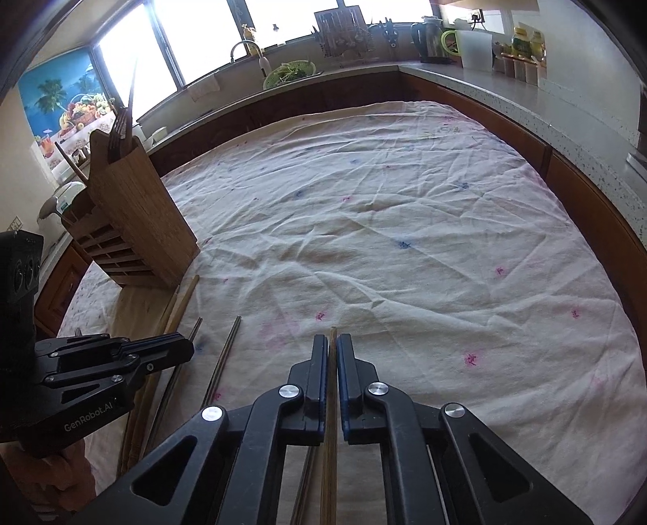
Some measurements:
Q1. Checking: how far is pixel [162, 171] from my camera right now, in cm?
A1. 120.5 centimetres.

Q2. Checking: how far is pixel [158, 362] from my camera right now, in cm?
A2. 12.6 centimetres.

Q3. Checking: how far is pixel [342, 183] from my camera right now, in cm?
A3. 25.6 centimetres.

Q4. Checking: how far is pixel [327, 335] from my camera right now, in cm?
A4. 14.6 centimetres.

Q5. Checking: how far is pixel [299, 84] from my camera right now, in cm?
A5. 90.5 centimetres.

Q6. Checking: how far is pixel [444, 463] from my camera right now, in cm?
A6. 4.9 centimetres.

